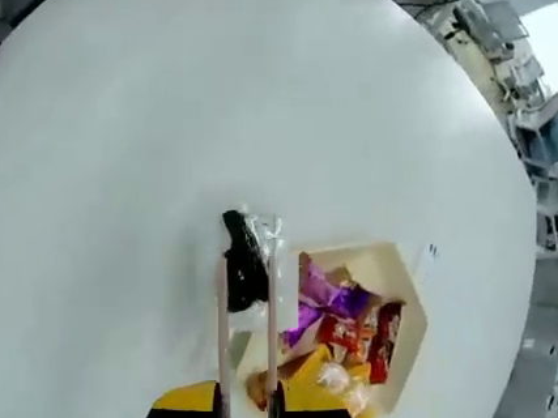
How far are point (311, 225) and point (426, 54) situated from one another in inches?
17.63

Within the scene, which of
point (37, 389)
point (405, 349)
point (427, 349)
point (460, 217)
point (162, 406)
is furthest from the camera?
point (460, 217)

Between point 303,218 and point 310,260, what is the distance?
58 millimetres

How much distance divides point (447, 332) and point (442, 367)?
0.056m

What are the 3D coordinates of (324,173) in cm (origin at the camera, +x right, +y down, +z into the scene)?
(4.4, -3.5, 26.4)

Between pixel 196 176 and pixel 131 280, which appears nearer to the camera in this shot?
pixel 131 280

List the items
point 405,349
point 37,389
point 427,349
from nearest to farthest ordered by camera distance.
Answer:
point 37,389 → point 405,349 → point 427,349

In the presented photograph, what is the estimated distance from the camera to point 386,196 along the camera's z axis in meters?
0.294

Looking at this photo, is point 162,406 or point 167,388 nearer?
point 162,406

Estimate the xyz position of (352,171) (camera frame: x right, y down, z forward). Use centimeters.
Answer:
(7.6, -4.0, 27.9)

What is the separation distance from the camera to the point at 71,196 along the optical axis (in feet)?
0.567

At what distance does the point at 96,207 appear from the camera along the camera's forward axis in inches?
7.09

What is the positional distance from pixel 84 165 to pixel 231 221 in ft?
0.470

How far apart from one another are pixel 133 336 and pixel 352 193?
23.8cm

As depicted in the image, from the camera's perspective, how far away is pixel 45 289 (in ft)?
0.496

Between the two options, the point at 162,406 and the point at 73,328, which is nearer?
the point at 162,406

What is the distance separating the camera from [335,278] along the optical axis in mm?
229

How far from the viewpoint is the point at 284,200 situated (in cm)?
24.3

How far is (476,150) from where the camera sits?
0.425 metres

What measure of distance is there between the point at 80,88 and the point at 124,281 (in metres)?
0.181

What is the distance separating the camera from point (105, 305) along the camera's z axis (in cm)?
17.0

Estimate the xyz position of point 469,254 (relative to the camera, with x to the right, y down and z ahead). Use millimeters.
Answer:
(307, 57, 362)

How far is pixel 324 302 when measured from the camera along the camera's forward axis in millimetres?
195
